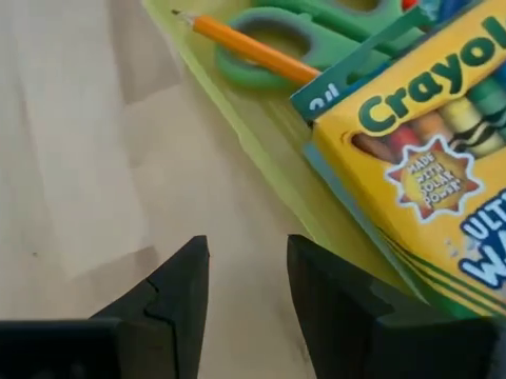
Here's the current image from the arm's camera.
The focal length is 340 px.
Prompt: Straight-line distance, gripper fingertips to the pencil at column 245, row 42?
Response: 90 mm.

